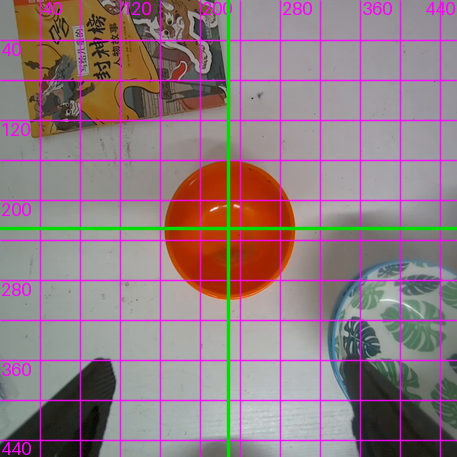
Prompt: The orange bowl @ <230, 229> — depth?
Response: 26.9 centimetres

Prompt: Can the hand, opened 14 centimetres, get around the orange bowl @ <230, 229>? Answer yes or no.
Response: yes

